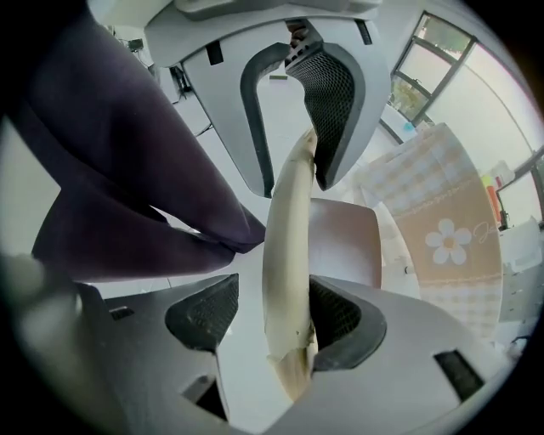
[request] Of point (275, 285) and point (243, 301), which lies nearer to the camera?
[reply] Point (275, 285).
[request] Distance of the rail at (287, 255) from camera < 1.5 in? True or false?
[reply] False.
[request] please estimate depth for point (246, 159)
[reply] 3.0 in.
